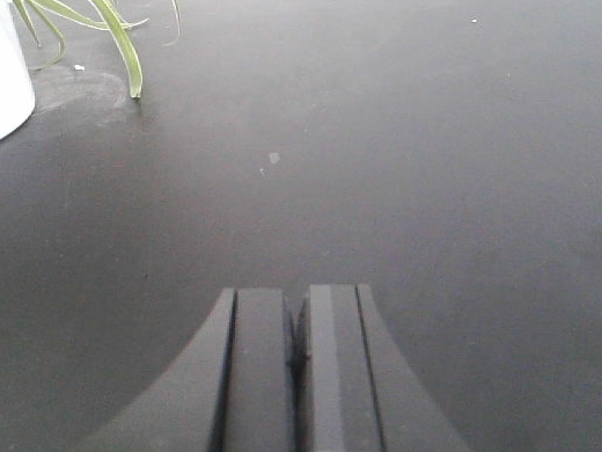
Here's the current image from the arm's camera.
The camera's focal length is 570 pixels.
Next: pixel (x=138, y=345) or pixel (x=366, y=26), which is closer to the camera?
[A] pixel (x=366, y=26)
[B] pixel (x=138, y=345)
B

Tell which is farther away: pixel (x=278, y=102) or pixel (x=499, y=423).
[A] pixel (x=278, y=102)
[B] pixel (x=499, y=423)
A

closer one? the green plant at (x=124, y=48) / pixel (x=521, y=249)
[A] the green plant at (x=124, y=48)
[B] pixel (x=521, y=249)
B

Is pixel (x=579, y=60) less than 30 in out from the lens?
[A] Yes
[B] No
A

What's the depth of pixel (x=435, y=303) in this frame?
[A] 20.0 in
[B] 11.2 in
B

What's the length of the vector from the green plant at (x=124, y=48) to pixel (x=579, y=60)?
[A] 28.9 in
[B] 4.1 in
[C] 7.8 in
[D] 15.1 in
D

